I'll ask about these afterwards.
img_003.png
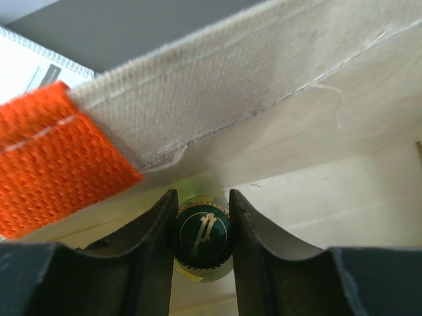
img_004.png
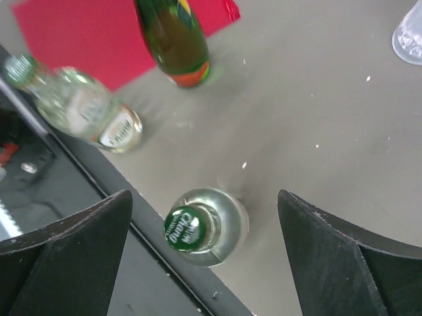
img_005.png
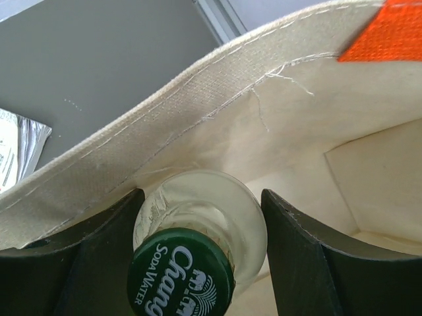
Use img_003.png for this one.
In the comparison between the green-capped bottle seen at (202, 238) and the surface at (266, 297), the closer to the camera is the surface at (266, 297).
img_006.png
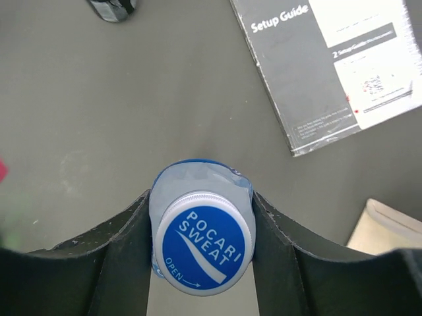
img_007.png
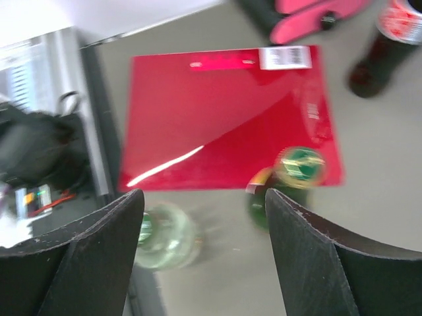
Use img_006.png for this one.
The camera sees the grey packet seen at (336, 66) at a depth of 30.5cm.
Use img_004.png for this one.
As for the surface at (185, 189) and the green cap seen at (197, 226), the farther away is the surface at (185, 189).
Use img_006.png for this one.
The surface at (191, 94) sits 31.1cm from the camera.
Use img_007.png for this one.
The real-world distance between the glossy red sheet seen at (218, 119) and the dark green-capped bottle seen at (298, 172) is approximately 24.2cm.
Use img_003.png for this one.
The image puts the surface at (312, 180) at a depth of 27.5cm.
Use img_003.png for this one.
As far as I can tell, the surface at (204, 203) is 12.5cm from the camera.
